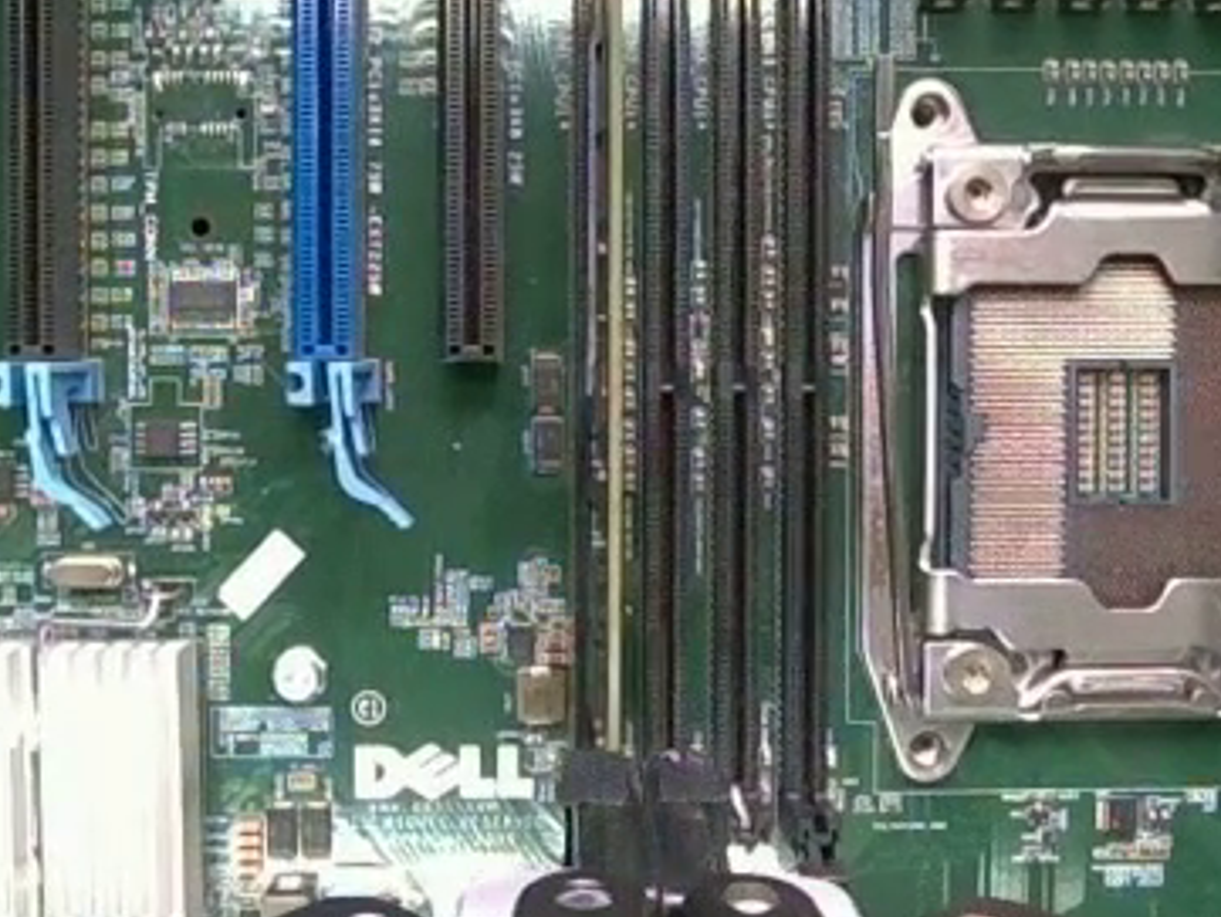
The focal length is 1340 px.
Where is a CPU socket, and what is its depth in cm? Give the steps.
Pixel: (1117, 336)
Edge pixels: (1115, 152), (1120, 720)
Span in pixels = √((1120 − 1115)² + (720 − 152)²) = 568 px
Physical span ≈ 8.3 cm
Distance = focal length × physical span ÷ span in pixels = 1340 × 8.3 ÷ 568 = 19.6 cm
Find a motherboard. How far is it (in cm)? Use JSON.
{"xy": [569, 167], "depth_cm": 19.5}
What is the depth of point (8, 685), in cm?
18.4
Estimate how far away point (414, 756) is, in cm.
19.5
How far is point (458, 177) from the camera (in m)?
0.19
